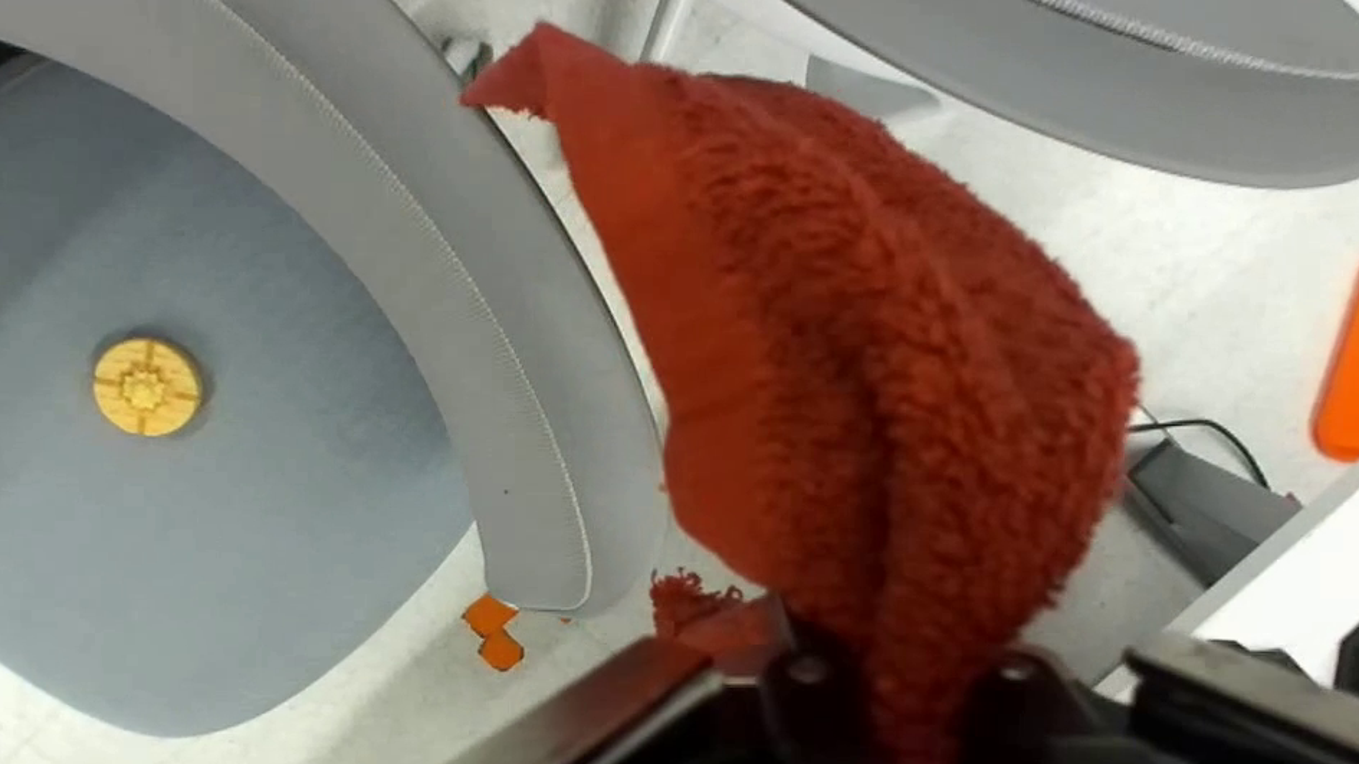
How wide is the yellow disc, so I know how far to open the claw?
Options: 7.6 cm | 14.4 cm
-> 7.6 cm
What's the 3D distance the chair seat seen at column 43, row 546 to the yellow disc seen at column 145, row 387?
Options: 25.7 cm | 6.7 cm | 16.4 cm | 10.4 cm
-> 16.4 cm
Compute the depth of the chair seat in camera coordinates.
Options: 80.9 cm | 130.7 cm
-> 80.9 cm
